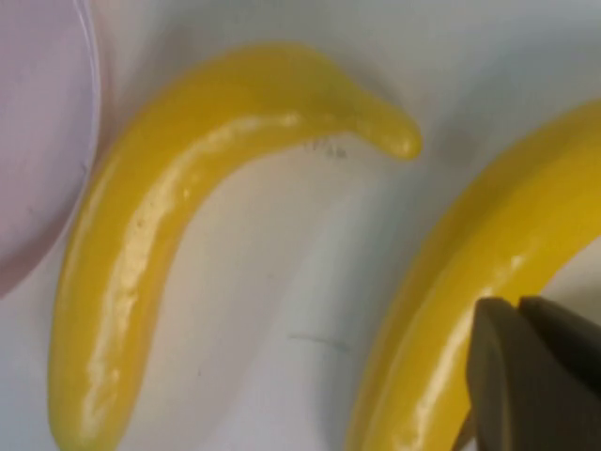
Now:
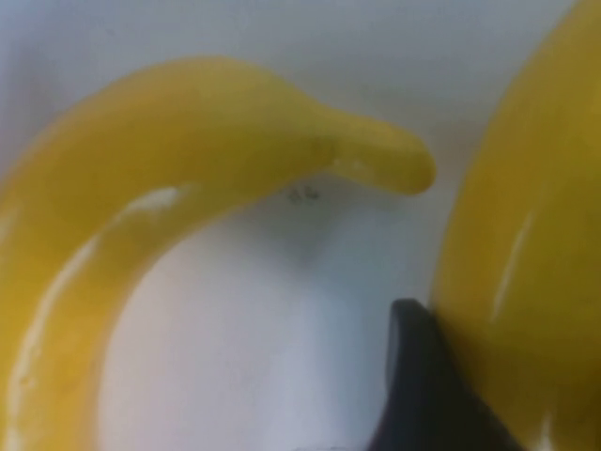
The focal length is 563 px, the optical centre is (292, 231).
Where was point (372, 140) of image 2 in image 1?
[379, 101]
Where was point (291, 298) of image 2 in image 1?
[310, 210]
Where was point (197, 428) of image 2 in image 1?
[227, 292]
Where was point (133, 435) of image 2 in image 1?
[183, 288]
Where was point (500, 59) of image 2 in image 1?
[478, 72]
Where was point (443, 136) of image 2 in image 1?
[432, 117]
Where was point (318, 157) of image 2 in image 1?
[343, 104]
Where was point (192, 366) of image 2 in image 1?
[234, 246]
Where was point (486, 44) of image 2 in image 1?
[471, 61]
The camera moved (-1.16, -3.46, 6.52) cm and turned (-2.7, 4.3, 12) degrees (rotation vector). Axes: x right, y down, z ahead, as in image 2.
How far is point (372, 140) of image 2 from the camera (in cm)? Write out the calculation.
Same point in image 1: (379, 101)
Lens distortion: small
Without the rotation = (379, 101) rotated by (2.7, -4.3, -12) degrees = (306, 63)
Disparity in y = 63 − 140 = -77 px
Pixels from centre = 63 − 231 = -168 px
Depth = (focal length × move down − pixels from centre × move ahead) ÷ disparity = (563 × (-3.46) − (-168) × 6.52) ÷ (-77) = (-1947.98 − (-1095.36)) ÷ (-77) = -852.62 ÷ (-77) = 11.1 cm
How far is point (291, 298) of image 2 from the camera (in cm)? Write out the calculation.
Same point in image 1: (310, 210)
Lens distortion: small
Without the rotation = (310, 210) rotated by (2.7, -4.3, -12) degrees = (260, 185)
Disparity in y = 185 − 298 = -113 px
Pixels from centre = 185 − 231 = -46 px
Depth = (focal length × move down − pixels from centre × move ahead) ÷ disparity = (563 × (-3.46) − (-46) × 6.52) ÷ (-113) = (-1947.98 − (-299.92)) ÷ (-113) = -1648.06 ÷ (-113) = 14.6 cm
